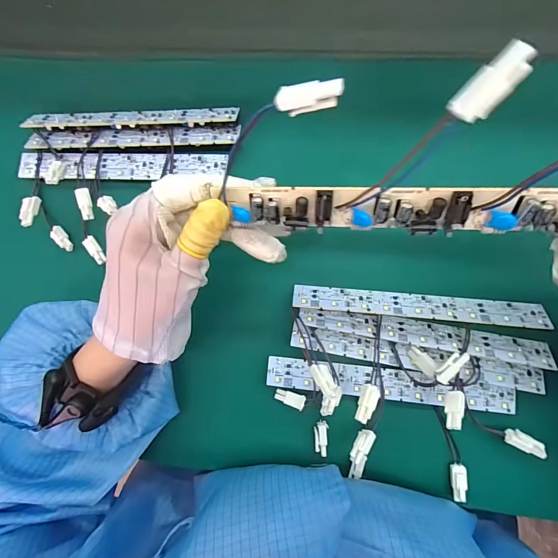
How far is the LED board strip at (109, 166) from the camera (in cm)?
31.0
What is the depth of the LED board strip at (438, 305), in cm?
27.6
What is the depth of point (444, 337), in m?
0.271
